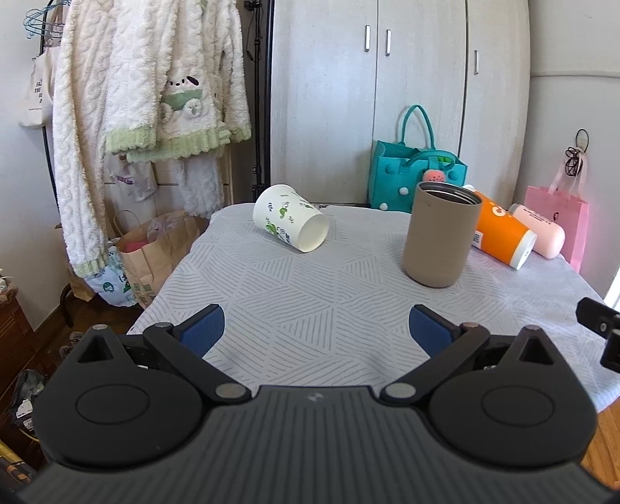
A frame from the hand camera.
Give the depth of the spot at (221, 125) relative to the camera. Measure in cm. -> 67.1
What's the distance to the spot at (224, 161) from the camera position in cm? -> 106.2
how about the spot at (287, 168), is it farther than 70cm from the camera
True or false? -> True
